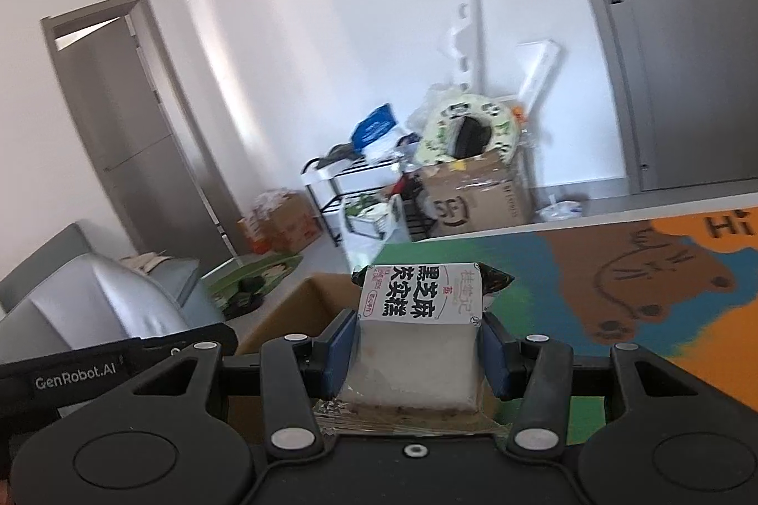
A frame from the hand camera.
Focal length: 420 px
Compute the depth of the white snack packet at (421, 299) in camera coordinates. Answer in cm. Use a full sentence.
The z-distance from the camera to the white snack packet at (421, 299) is 13.6 cm.
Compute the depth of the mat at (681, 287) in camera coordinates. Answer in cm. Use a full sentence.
The z-distance from the camera to the mat at (681, 287) is 31.4 cm.
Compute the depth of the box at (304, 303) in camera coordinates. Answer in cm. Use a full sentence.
The z-distance from the camera to the box at (304, 303) is 32.9 cm.
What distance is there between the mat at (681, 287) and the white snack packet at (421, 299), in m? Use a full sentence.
From the mat at (681, 287) to the white snack packet at (421, 299) it is 0.298 m.
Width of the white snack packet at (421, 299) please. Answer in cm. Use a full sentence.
In reality, the white snack packet at (421, 299) is 3.7 cm wide.
